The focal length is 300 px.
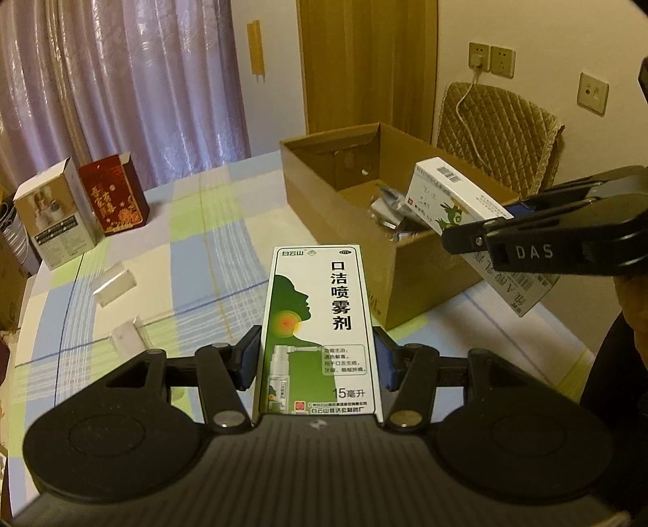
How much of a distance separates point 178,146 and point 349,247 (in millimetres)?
1537

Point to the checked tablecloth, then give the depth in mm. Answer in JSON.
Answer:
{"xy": [211, 260], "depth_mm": 461}

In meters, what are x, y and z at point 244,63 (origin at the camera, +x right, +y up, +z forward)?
(-0.326, 0.860, 1.106)

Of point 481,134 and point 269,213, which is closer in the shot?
point 269,213

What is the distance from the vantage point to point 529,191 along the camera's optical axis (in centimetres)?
64.1

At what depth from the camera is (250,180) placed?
66.6cm

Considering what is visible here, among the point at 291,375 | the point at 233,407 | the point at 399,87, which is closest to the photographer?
the point at 233,407

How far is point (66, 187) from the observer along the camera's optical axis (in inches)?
16.17

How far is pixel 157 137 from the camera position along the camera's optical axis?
1309 millimetres

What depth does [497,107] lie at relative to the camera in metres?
0.661

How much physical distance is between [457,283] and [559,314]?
2.221ft

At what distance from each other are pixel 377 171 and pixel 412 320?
36.6 cm

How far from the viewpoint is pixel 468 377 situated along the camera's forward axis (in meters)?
0.081

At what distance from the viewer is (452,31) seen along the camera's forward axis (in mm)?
696

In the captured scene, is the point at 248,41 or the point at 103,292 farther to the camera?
the point at 248,41

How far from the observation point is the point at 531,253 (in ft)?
0.339

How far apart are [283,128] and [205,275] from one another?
71.1 centimetres

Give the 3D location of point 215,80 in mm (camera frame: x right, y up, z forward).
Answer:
(-511, 881, 1253)
